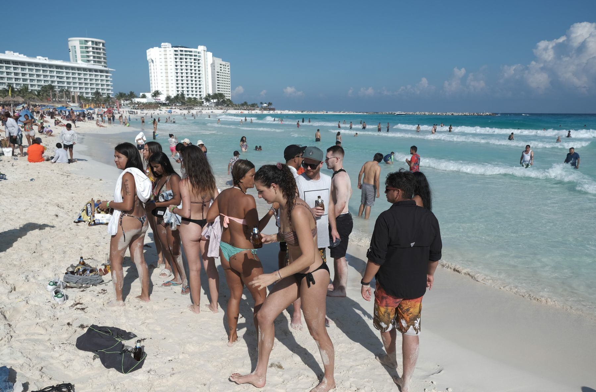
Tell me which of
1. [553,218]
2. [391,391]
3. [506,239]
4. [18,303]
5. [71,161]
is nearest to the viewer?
[391,391]

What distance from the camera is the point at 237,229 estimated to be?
3217mm

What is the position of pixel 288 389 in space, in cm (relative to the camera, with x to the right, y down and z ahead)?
(-8, 168, 311)

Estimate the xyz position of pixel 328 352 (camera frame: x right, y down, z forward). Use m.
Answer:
(0.25, 1.27, 2.91)

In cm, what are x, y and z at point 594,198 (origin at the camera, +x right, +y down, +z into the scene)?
(902, 8, 1083)

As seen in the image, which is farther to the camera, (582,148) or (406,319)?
(582,148)

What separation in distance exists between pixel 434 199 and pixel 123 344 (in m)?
9.21

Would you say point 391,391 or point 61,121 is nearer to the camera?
point 391,391

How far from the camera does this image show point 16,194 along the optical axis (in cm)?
893

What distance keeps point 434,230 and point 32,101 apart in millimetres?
93668

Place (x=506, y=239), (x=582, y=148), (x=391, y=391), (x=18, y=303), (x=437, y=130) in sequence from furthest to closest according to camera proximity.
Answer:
(x=437, y=130)
(x=582, y=148)
(x=506, y=239)
(x=18, y=303)
(x=391, y=391)

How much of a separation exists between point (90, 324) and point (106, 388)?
116cm

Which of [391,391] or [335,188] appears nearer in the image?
[391,391]

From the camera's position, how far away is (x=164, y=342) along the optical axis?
3.73 metres

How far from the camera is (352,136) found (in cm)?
4029

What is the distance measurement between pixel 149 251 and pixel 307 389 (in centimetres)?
428

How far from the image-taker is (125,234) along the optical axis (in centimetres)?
401

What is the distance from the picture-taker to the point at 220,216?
11.1 ft

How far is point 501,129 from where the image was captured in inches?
1923

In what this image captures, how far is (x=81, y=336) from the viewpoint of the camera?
3.59 meters

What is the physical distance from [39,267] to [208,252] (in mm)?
3034

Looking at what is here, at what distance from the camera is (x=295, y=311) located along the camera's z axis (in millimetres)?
4136

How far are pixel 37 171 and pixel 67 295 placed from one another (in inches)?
370
